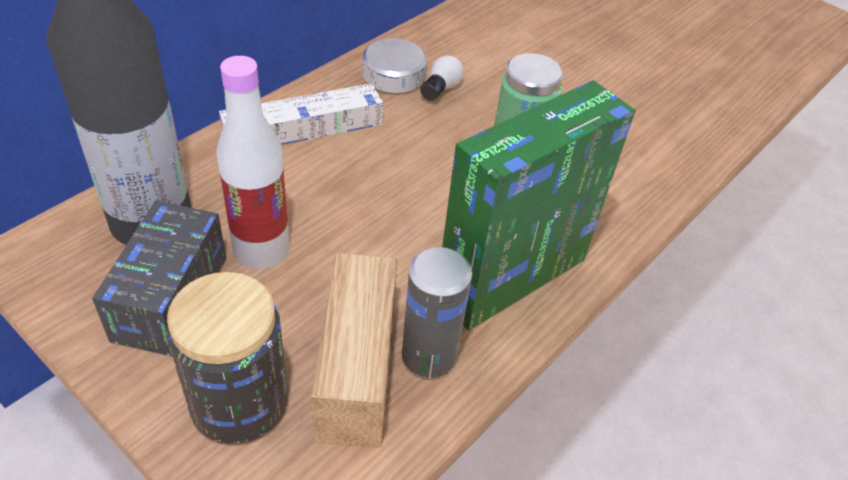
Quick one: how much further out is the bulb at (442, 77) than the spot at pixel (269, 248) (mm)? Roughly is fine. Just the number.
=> 213
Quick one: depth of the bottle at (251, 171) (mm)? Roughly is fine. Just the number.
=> 705
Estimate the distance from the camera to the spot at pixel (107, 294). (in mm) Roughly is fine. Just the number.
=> 685
